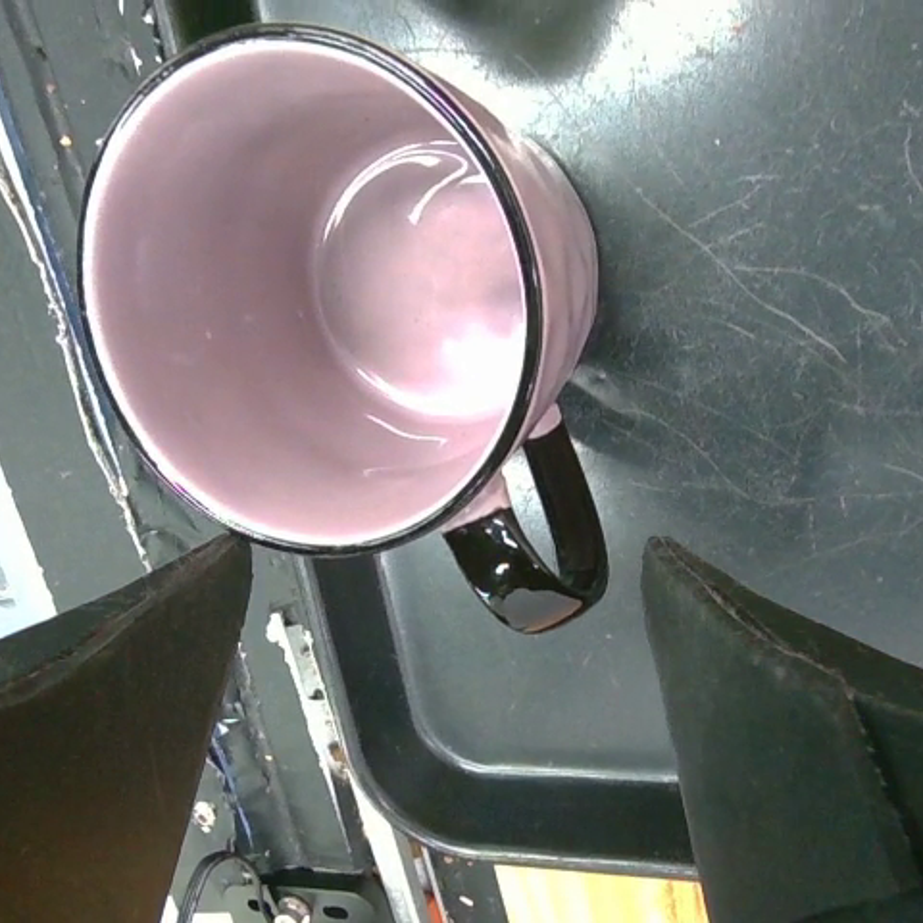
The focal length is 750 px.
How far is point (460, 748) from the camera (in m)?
0.251
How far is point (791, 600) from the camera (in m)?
0.203
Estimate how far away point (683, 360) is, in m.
0.194
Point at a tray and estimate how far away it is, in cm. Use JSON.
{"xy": [833, 389], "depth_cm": 18.5}
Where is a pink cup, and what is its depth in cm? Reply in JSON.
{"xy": [337, 277], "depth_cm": 18.7}
